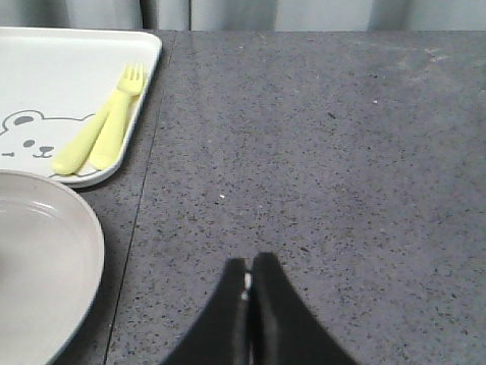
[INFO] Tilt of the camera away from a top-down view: 48°
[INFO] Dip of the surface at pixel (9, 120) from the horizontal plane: 1°
